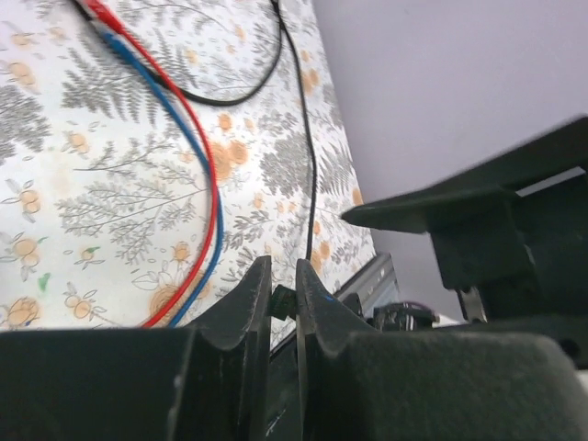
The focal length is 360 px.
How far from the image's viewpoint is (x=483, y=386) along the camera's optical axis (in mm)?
30

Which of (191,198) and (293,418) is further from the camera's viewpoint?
(293,418)

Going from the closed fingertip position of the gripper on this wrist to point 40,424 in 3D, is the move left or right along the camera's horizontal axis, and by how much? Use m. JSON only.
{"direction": "left", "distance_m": 0.018}

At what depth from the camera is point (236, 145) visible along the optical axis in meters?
0.445

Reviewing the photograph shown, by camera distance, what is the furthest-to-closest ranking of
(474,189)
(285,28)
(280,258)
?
1. (285,28)
2. (280,258)
3. (474,189)

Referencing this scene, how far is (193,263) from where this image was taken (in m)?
0.365

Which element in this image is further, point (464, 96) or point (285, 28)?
point (464, 96)

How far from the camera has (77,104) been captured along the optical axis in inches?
11.58

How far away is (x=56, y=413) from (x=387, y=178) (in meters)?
0.746

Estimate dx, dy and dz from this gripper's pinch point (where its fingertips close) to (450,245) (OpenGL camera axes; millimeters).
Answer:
(101, 5, -68)

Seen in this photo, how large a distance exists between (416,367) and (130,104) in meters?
0.363

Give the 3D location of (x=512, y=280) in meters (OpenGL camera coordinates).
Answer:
(0.123, -0.031, -0.195)

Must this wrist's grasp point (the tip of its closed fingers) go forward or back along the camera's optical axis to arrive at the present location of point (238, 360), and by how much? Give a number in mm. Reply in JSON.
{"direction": "back", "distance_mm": 99}

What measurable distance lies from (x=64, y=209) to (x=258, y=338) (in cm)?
25.5

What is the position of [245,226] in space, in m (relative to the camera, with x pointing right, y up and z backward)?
(-0.050, -0.003, -0.436)

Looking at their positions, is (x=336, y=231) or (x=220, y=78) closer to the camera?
(x=220, y=78)

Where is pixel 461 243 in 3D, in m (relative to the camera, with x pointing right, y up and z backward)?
(0.104, -0.011, -0.212)

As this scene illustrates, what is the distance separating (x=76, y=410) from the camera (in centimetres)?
2.9

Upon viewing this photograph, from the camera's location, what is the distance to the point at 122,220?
1.019 feet

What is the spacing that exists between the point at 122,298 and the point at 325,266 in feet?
1.102

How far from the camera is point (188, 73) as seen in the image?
39.9 centimetres

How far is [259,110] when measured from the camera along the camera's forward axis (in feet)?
1.620

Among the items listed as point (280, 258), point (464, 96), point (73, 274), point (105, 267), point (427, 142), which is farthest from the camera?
point (427, 142)

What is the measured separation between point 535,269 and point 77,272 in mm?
302

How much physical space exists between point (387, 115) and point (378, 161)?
0.298 feet

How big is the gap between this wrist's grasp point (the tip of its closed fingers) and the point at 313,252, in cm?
40.3

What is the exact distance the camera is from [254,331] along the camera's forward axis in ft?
0.253
